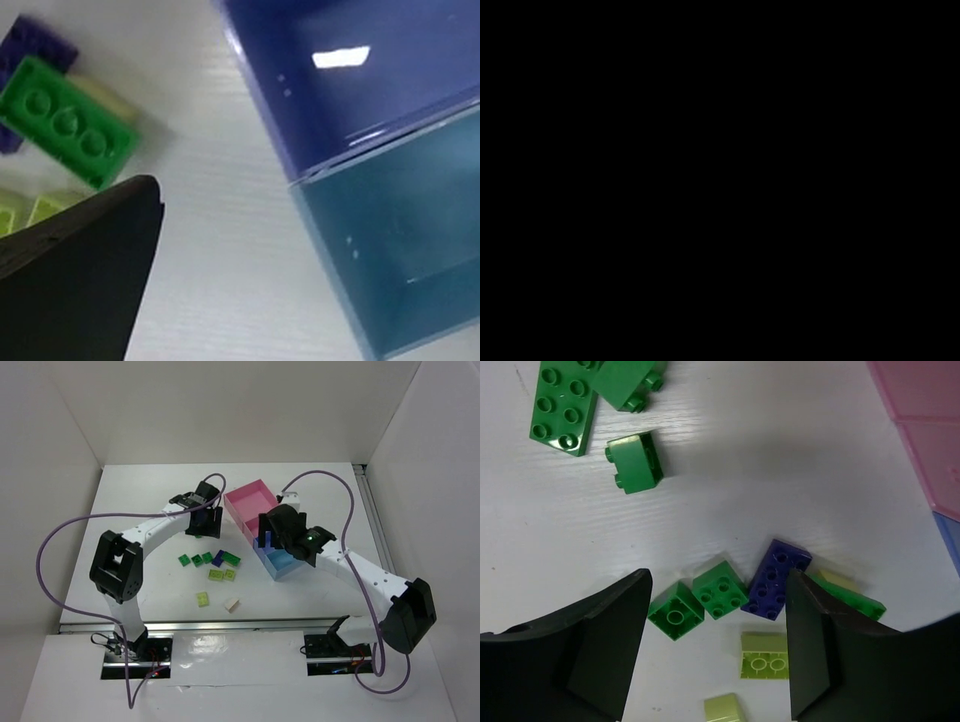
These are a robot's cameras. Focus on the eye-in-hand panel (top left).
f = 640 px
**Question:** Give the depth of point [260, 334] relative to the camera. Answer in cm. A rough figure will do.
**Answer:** about 33 centimeters

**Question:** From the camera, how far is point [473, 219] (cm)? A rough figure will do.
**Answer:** about 29 centimeters

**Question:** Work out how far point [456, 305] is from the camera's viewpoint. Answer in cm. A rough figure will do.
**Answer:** about 25 centimeters

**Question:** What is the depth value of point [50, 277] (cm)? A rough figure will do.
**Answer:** about 11 centimeters

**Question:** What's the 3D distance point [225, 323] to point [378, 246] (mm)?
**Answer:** about 86 millimeters

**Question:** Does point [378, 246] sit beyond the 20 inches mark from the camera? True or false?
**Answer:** false

